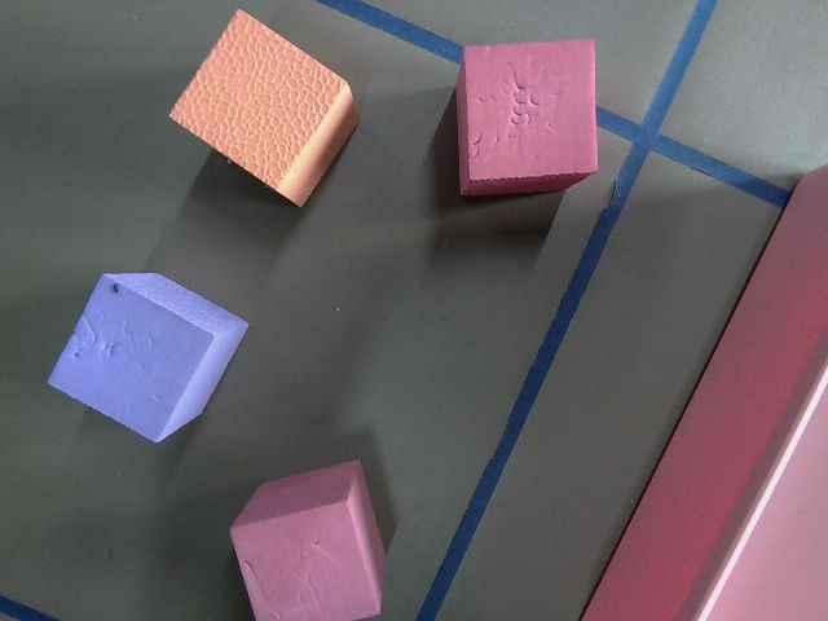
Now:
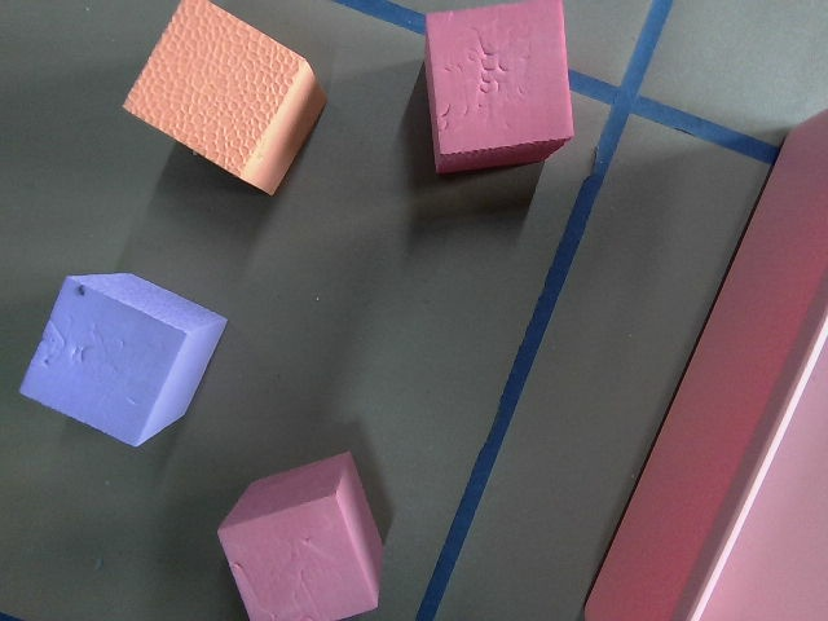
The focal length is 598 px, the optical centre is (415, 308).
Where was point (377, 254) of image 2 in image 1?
[398, 270]
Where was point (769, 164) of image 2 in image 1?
[780, 208]
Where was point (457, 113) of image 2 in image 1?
[488, 142]
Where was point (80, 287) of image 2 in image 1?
[115, 285]
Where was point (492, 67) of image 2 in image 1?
[523, 101]
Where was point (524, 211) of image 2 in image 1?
[543, 237]
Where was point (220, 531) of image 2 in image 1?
[232, 530]
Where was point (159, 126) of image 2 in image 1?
[203, 136]
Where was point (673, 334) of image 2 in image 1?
[679, 365]
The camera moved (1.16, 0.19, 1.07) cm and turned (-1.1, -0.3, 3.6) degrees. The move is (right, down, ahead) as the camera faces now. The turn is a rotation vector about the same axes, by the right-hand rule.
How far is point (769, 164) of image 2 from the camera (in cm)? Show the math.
In image 1: (780, 208)
Lens distortion: small
With the camera's turn undone = (780, 208) rotated by (1.1, 0.3, -3.6) degrees = (778, 173)
Disparity in x = 778 − 769 = 9 px, too small to triangulate
Depth by eye ≈ 32.3 cm
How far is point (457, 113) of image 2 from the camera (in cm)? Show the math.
In image 1: (488, 142)
Lens distortion: small
With the camera's turn undone = (488, 142) rotated by (1.1, 0.3, -3.6) degrees = (481, 125)
Disparity in x = 481 − 457 = 24 px
Pixels from centre = 481 − 415 = 66 px
Depth = (focal length × move right − pixels from centre × move ahead) ÷ disparity = (598 × 1.16 − 66 × 1.07) ÷ 24 = (693.68 − 70.62) ÷ 24 = 623.06 ÷ 24 = 26.0 cm
